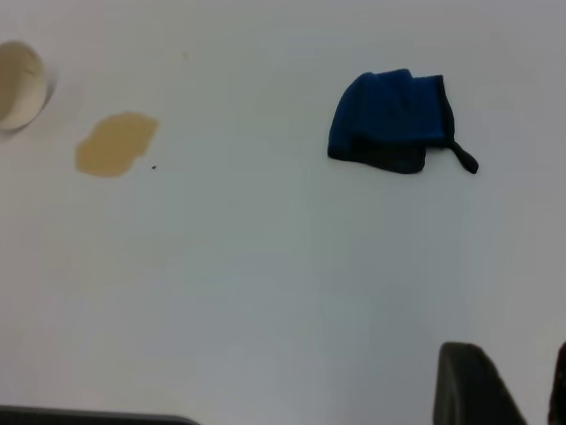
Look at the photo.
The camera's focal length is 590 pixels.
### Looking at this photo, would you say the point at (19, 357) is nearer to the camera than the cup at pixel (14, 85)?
yes

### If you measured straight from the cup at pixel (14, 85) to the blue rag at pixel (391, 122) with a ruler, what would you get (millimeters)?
approximately 409 mm

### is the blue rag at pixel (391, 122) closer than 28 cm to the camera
no

